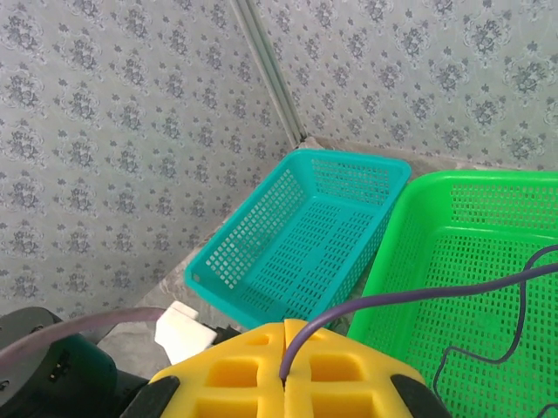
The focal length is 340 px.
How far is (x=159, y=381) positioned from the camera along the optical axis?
0.062 meters

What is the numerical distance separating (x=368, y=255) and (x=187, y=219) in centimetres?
46.1

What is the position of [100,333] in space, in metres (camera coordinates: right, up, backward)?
(-0.381, -0.265, -0.716)

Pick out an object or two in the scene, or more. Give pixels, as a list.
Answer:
- strand (436,293)

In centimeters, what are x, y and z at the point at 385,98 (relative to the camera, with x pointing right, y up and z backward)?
(21.7, 22.7, -69.6)

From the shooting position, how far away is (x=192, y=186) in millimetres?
801

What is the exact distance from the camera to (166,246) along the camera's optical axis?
2.622 ft

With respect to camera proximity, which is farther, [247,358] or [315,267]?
[315,267]

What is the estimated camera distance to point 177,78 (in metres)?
0.707

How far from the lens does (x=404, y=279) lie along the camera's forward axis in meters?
0.483

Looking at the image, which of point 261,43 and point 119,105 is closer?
point 119,105

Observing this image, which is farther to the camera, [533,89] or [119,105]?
[119,105]

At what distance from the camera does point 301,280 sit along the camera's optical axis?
1.945 ft

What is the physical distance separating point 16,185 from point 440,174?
2.269 ft

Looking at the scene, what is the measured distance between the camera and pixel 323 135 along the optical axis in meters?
0.916

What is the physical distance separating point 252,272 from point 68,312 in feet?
1.277

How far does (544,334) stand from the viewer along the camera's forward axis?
40.0 cm

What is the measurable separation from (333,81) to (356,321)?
0.552 m
